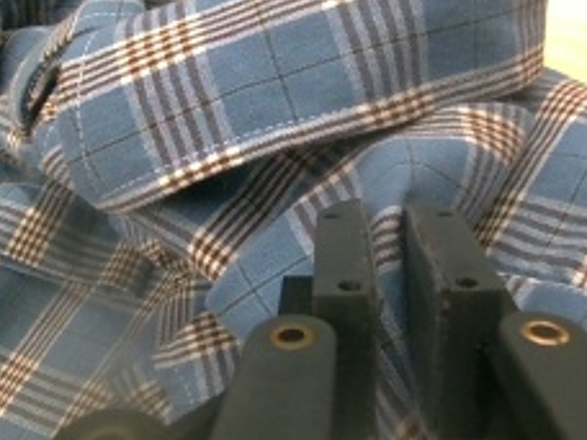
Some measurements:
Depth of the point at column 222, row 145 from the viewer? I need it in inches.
5.1 in
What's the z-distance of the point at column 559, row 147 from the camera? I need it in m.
0.131 m
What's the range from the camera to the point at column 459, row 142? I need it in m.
0.120 m
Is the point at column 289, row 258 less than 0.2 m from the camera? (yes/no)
yes
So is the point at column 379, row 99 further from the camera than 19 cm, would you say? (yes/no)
no
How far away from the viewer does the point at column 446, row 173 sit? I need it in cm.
11.7 cm
